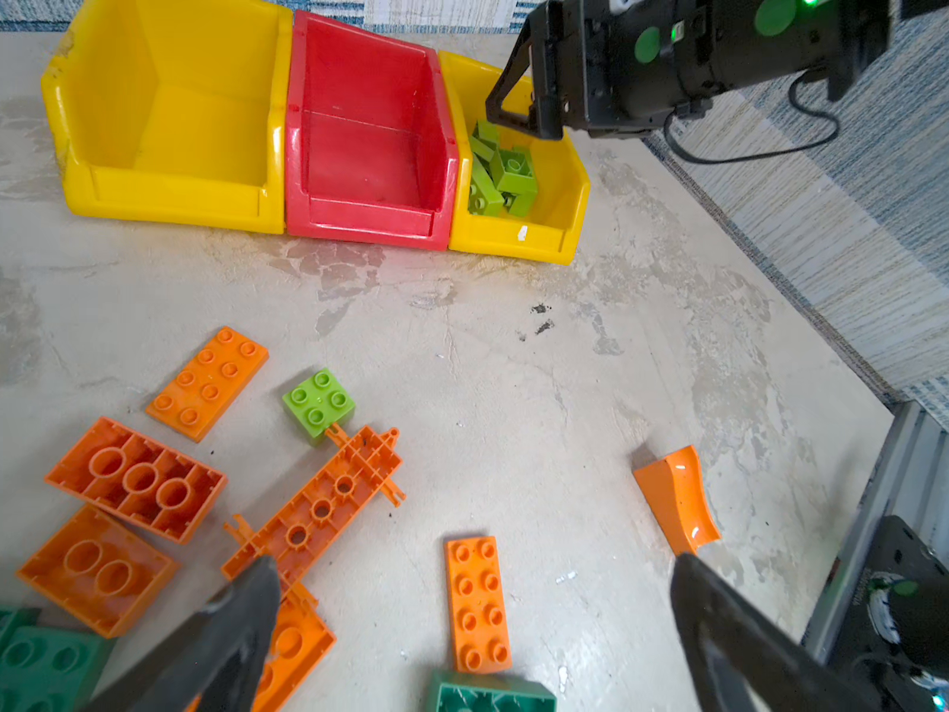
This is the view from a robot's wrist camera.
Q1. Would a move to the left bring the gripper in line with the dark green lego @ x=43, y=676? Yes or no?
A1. Yes.

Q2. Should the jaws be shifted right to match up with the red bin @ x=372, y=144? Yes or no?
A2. No.

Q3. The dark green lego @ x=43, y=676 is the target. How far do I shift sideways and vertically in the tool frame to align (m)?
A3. Left 0.173 m; down 0.098 m.

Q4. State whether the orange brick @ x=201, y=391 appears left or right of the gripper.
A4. Left.

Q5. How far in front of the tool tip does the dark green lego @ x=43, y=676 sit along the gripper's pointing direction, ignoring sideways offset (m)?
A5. 0.028 m.

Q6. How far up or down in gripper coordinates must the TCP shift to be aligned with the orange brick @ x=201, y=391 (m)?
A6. Down 0.040 m.

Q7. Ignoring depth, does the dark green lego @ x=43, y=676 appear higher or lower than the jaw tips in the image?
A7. Lower.

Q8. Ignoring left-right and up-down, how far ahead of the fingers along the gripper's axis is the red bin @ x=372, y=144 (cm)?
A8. 37.4 cm.

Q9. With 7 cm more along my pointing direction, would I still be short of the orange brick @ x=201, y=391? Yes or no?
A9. Yes.

